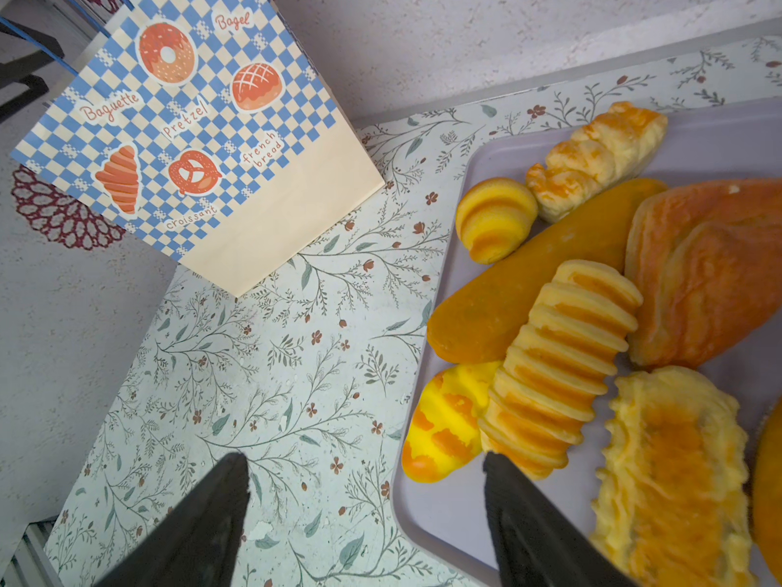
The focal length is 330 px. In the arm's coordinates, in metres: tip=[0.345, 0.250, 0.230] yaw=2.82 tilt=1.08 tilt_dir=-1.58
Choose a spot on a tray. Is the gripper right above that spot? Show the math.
Tray: at (752, 372)
Where the gripper would land: (503, 482)
Offset right in the image ≈ 0.167 m
Offset up in the image ≈ 0.056 m
Image right, in the arm's axes = (cos(yaw), sin(yaw)) = (cos(2.82), sin(2.82)) = (-0.949, 0.316)
Image up, in the arm's axes = (-sin(yaw), cos(yaw)) = (-0.316, -0.949)
Move = offset right × image right + offset up × image up = 0.167 × (-0.949, 0.316) + 0.056 × (-0.316, -0.949) = (-0.176, 0.000) m
Target = tip + move = (0.345, 0.250) + (-0.176, 0.000) = (0.169, 0.250) m
Distance to move = √((-0.176)² + 0.000²) = 0.176 m
Lined up (within 0.02 m)? 0.176 ≥ 0.02, so no
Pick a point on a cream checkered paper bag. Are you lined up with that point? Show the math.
Cream checkered paper bag: at (198, 137)
Where the gripper would land: (503, 482)
Offset right in the image ≈ -0.211 m
Offset up in the image ≈ 0.302 m
Image right, in the arm's axes = (cos(yaw), sin(yaw)) = (cos(2.82), sin(2.82)) = (-0.949, 0.316)
Image up, in the arm's axes = (-sin(yaw), cos(yaw)) = (-0.316, -0.949)
Move = offset right × image right + offset up × image up = -0.211 × (-0.949, 0.316) + 0.302 × (-0.316, -0.949) = (0.105, -0.353) m
Target = tip + move = (0.345, 0.250) + (0.105, -0.353) = (0.450, -0.103) m
Distance to move = √(0.105² + (-0.353)²) = 0.368 m
Lined up (within 0.02 m)? 0.368 ≥ 0.02, so no
